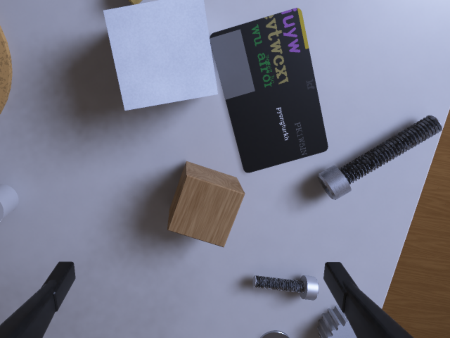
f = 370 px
Give me the fingertip distance to the gear at x=335, y=324. (Unit: metres)
Answer:
0.141
Tell me if the tool tip is pointed at the bolt at x=301, y=285 with no more than 0.036 metres of miss.
Answer:
No.
Would the gripper have to move left or right to meet the card at x=270, y=90?
Answer:
right
Verify: TCP axis passes within 0.05 metres of the bolt at x=377, y=157.
Answer:
No.
fingertips to the block at x=161, y=52 under 0.07 metres?
Answer:
No.
What tool-frame translation puts the tip on the cube at x=205, y=204, in metres? Use signs: + is right and down and forward.
Answer:
(0.004, -0.010, 0.049)
How far must the jaws travel forward to reach the level of the bolt at x=301, y=285, in metres?
Answer:
0.072
